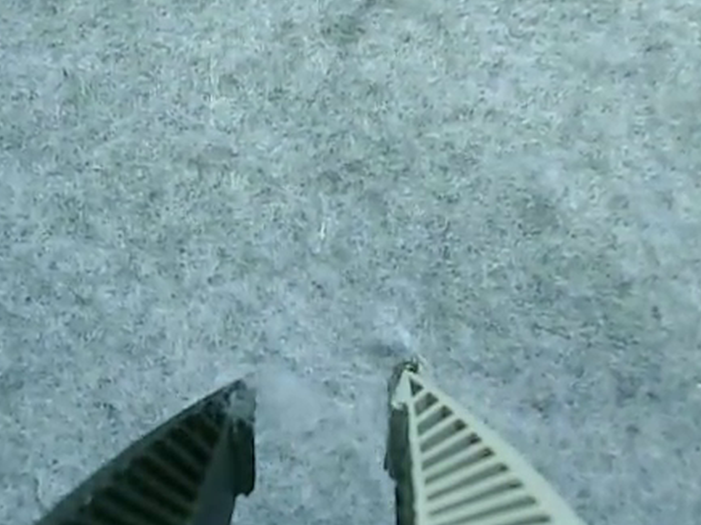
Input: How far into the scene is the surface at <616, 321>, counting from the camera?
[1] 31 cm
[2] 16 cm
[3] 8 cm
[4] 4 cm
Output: 2
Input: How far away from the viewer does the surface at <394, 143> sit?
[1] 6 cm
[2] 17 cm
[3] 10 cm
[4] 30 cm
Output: 2
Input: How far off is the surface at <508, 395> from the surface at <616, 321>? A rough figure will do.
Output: 3 cm
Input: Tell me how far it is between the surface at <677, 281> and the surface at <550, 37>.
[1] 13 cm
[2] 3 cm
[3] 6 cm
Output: 3
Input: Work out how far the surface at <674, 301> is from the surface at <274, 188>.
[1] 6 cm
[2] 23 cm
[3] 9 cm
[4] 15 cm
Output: 3
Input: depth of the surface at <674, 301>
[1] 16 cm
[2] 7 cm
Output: 1
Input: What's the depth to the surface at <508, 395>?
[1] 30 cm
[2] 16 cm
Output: 2
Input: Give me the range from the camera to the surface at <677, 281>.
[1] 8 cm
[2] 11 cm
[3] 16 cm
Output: 3
